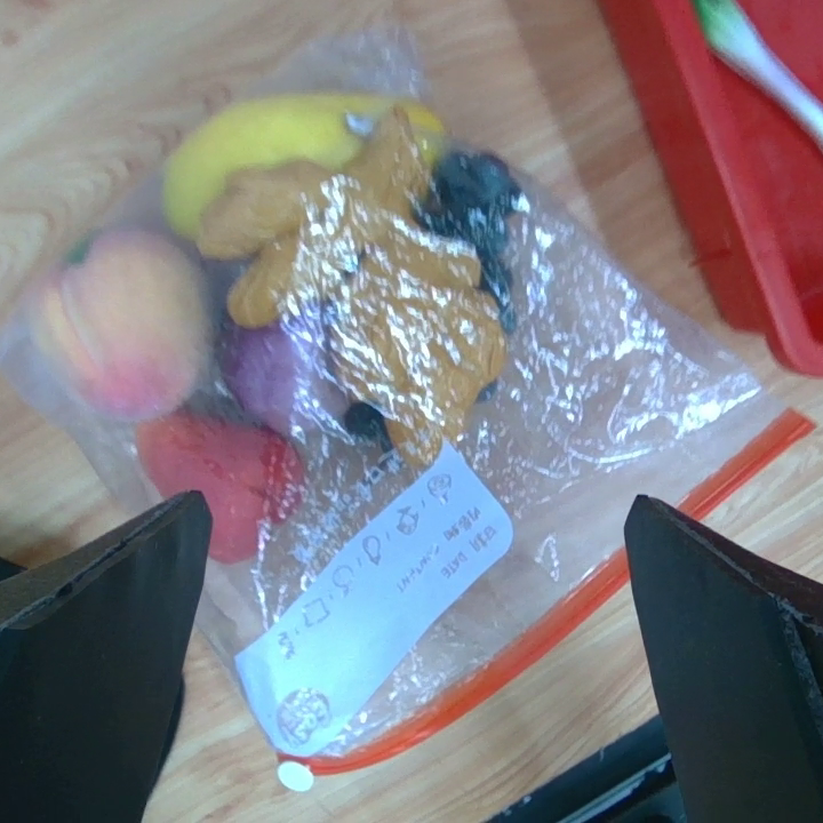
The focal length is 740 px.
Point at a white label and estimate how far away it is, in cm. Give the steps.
Pixel: (375, 591)
Endpoints: (260, 724), (488, 490)
Size in pixels = sqrt((488 - 260)^2 + (724 - 490)^2) = 327 px
Physical size: about 13.1 cm
Distance = focal length * physical size / size in pixels = 740 * 13.1 / 327 = 29.6 cm
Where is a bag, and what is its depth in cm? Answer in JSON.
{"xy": [415, 516], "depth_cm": 29.7}
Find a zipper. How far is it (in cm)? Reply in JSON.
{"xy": [591, 601], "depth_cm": 29.2}
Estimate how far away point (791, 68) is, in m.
0.357
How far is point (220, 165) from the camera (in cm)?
27.8
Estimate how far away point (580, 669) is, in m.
0.392
